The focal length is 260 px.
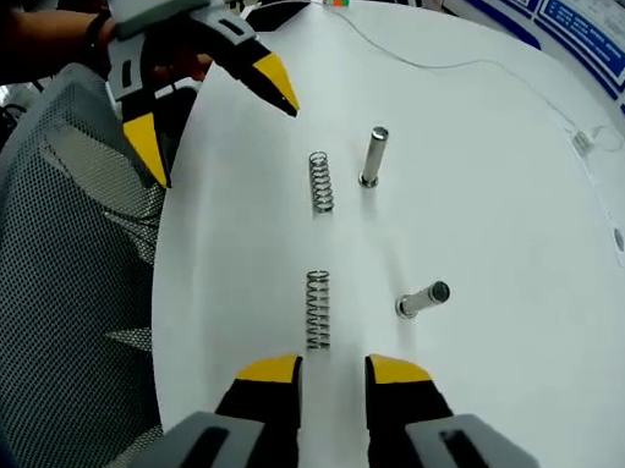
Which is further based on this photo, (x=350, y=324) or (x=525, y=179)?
(x=525, y=179)

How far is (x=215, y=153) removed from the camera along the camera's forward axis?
0.230 metres

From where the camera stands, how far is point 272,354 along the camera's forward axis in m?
0.159

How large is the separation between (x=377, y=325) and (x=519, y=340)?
0.128 metres

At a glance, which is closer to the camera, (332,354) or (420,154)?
(332,354)

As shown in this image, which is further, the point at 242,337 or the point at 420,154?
the point at 420,154

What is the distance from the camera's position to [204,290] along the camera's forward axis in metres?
0.178

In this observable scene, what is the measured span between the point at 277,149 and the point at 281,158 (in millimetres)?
12

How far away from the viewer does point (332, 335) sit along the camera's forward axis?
6.40 inches

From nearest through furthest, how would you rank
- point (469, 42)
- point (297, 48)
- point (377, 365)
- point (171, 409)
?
point (377, 365) < point (171, 409) < point (297, 48) < point (469, 42)

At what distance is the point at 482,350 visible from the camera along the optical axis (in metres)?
0.149

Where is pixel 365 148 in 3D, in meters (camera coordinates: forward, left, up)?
(0.225, -0.047, 0.079)

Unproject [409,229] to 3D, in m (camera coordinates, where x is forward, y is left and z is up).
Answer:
(0.191, -0.075, 0.004)

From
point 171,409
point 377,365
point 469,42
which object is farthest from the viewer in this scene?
point 469,42

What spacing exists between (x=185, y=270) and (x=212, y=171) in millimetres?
93

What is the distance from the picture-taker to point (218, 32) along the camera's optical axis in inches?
5.03

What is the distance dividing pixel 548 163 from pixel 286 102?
13.08 inches

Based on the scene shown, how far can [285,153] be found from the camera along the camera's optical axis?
0.225 m

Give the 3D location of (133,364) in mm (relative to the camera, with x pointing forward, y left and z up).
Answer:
(265, 258, -182)

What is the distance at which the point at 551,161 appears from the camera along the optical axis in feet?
0.731

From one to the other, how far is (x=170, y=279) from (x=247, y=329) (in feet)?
0.251

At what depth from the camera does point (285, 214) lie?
0.200 metres

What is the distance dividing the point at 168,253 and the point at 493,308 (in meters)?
0.268
